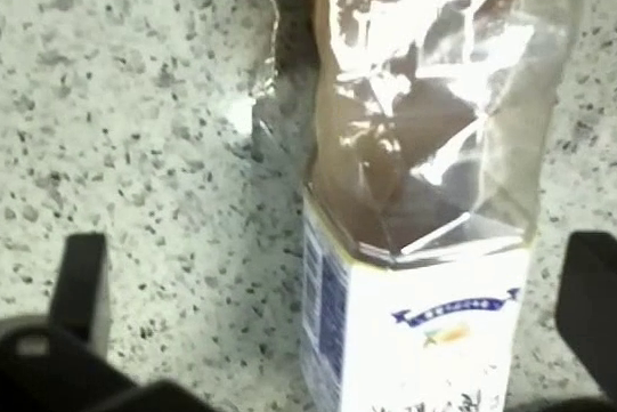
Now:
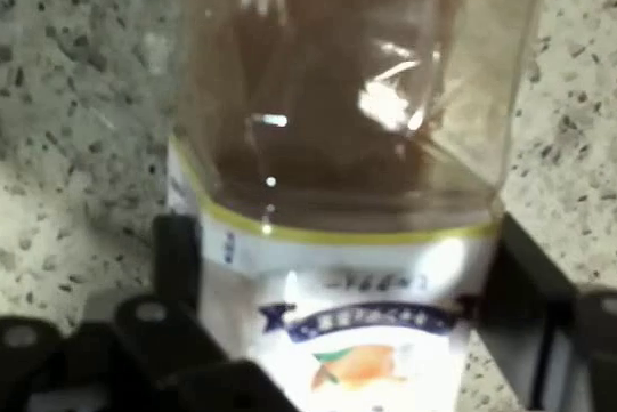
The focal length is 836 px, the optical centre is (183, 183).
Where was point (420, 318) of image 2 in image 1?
[484, 304]
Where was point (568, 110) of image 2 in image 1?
[580, 116]
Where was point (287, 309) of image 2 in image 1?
[407, 312]
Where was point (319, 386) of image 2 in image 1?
[427, 346]
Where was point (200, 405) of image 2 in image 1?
on the gripper
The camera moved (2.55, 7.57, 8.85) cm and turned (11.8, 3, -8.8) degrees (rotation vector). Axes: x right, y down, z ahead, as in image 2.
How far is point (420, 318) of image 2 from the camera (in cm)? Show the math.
Match in image 1: (484, 304)
Lens distortion: small
Without the rotation = (484, 304) rotated by (-11.8, -3, 8.8) degrees = (415, 528)
Shift in y = 528 - 318 = 210 px
Pixels from centre = 528 - 183 = 345 px
Depth = (focal length · move down - pixels from centre · move ahead) / shift = (836 · 7.57 - 345 · 8.85) / 210 = (6328.52 - 3053.25) / 210 = 3275.27 / 210 = 15.6 cm
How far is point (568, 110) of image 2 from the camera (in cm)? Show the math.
Match in image 1: (580, 116)
Lens distortion: small
Without the rotation = (580, 116) rotated by (-11.8, -3, 8.8) degrees = (524, 346)
Shift in y = 346 - 110 = 236 px
Pixels from centre = 346 - 183 = 163 px
Depth = (focal length · move down - pixels from centre · move ahead) / shift = (836 · 7.57 - 163 · 8.85) / 236 = (6328.52 - 1442.55) / 236 = 4885.97 / 236 = 20.7 cm
